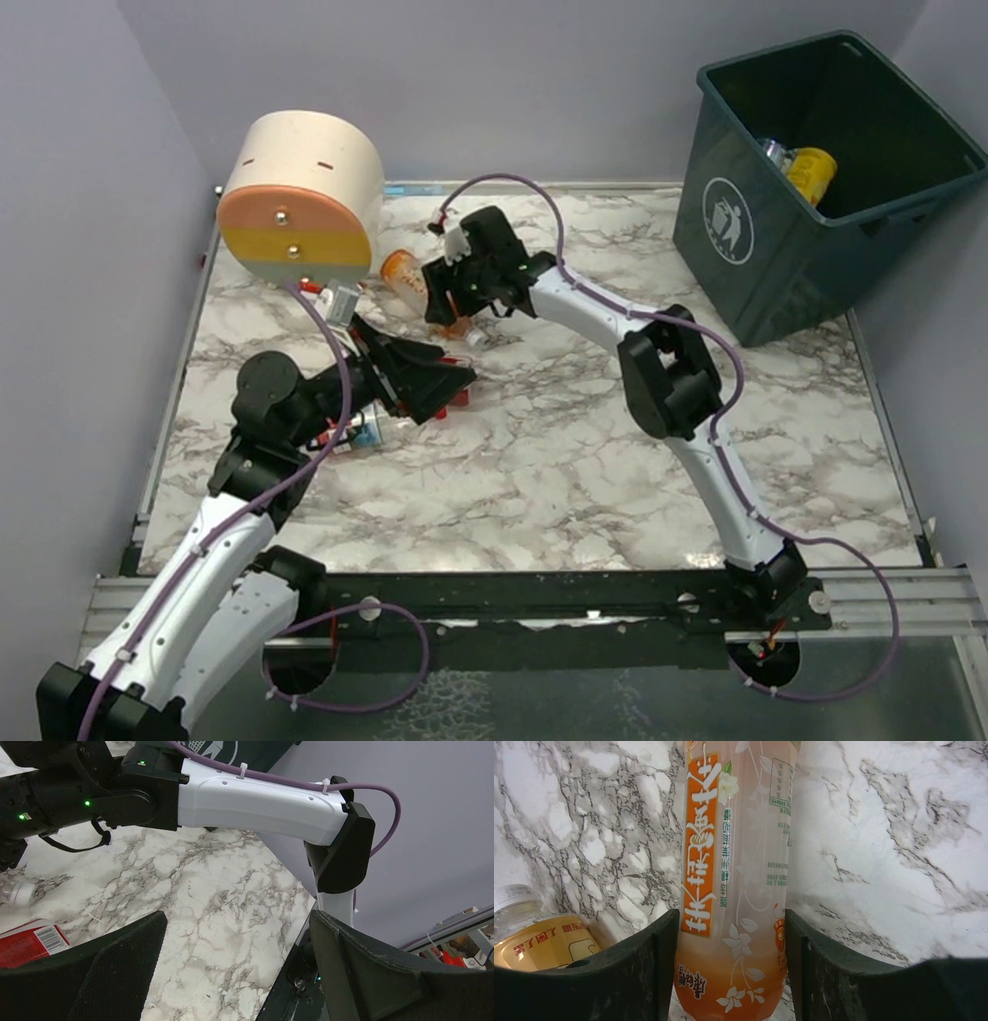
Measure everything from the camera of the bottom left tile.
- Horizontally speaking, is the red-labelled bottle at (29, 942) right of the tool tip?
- no
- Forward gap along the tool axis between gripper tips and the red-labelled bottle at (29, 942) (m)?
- ~0.038 m
